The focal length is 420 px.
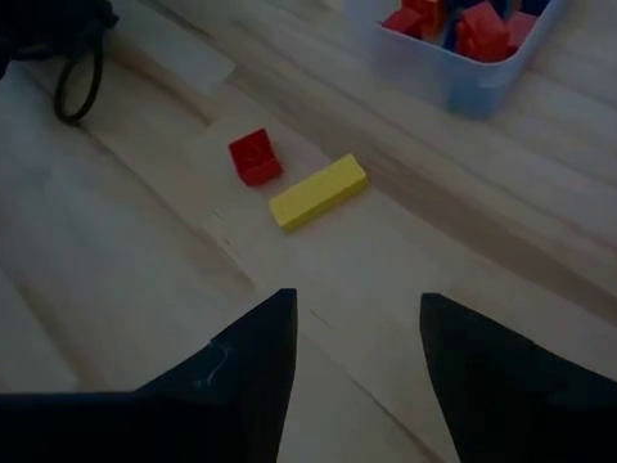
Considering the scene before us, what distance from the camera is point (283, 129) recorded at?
0.349 meters

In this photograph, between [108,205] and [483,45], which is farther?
[108,205]

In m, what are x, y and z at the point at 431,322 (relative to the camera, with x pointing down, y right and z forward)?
(0.022, 0.029, 0.098)

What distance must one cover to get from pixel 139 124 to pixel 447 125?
27.5cm

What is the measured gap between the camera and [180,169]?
1.185 feet

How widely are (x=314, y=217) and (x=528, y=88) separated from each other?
187 mm

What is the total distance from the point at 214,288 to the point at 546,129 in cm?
26.6

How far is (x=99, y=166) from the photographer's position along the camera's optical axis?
387 millimetres

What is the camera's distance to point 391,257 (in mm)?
286

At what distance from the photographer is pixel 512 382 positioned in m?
0.063

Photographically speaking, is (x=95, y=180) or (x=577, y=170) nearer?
(x=577, y=170)

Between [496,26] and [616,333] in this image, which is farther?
[496,26]

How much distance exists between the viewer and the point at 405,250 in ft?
0.936

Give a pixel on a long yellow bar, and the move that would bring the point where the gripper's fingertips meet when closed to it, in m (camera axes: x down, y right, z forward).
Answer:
[319, 193], offset (-0.046, -0.007, 0.194)

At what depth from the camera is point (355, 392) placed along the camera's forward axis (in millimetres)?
261

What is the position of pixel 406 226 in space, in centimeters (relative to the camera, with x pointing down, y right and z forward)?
(-0.3, 6.9, 29.1)

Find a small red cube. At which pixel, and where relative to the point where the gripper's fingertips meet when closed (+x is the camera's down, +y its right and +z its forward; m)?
(255,157), offset (-0.075, -0.055, 0.210)

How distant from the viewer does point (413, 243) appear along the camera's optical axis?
28.6 centimetres

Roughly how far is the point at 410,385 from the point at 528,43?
0.228 m
